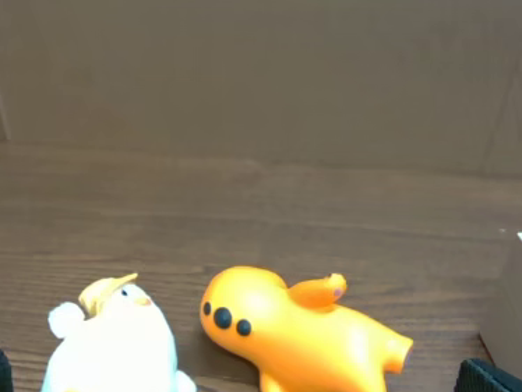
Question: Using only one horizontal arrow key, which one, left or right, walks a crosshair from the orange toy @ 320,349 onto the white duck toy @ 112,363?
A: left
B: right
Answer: A

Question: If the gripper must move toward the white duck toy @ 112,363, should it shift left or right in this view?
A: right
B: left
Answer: B

